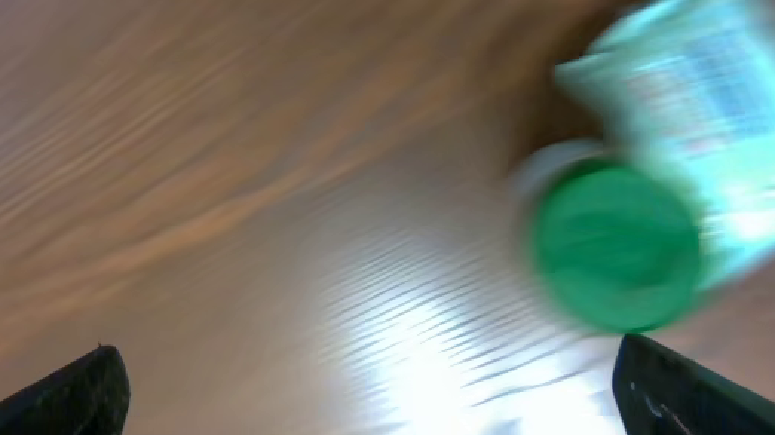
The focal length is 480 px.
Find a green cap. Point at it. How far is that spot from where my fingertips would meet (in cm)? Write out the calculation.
Where the fingertips would meet: pixel (359, 382), depth ≈ 9.5 cm
Green cap: pixel (618, 247), depth ≈ 18.3 cm
Ahead = object depth − fingertip depth = 18.3 − 9.5 = 8.8 cm
Right of the fingertips ≈ 9.8 cm
Down from the fingertips ≈ -1.9 cm
Distance = √(ahead² + right² + down²) = √(8.8² + 9.8² + (-1.9)²) = 13.3 cm
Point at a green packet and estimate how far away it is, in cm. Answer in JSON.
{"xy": [700, 79], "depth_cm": 22.4}
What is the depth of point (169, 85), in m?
0.280
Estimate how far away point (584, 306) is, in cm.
18.8
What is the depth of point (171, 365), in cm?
32.7
